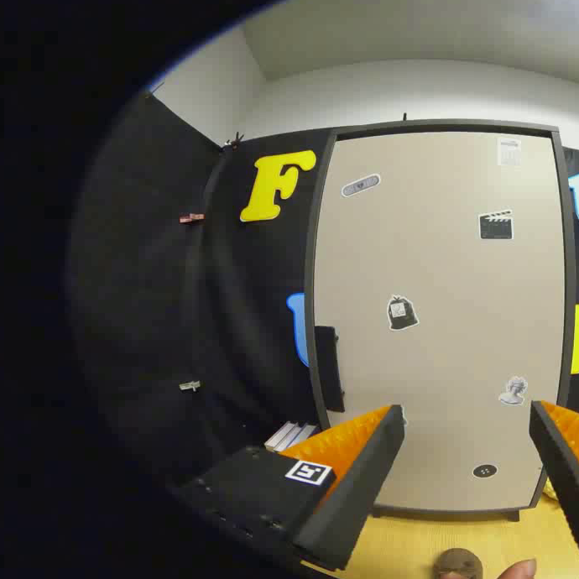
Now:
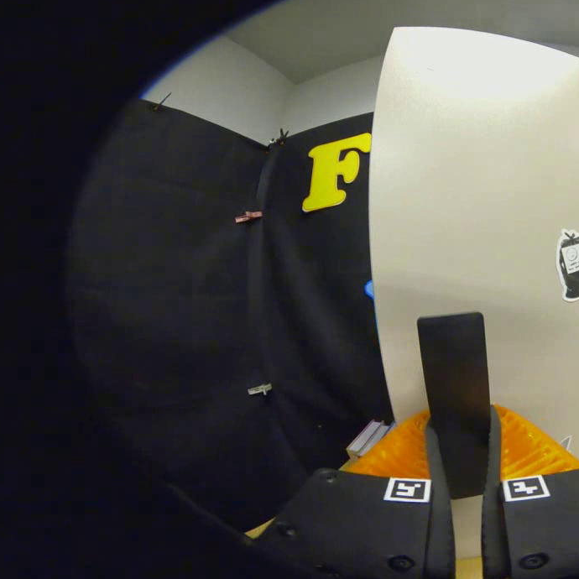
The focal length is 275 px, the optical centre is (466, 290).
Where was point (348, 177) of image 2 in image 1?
[285, 193]
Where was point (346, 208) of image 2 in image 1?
[278, 223]
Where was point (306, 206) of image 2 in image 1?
[244, 216]
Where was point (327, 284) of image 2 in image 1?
[252, 292]
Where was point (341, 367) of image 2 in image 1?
[260, 371]
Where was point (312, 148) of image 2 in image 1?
[259, 158]
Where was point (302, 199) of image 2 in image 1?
[241, 208]
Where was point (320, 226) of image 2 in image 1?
[251, 236]
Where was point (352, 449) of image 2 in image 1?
[269, 444]
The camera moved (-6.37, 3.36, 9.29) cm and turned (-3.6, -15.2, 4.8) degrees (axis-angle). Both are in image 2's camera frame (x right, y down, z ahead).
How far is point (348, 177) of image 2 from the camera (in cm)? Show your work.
Same point in image 1: (285, 193)
Lens distortion: too large to triangulate
Estimated depth ≈ 80.6 cm
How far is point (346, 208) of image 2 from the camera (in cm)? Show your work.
Same point in image 1: (278, 223)
Lens distortion: too large to triangulate
Estimated depth ≈ 80.1 cm
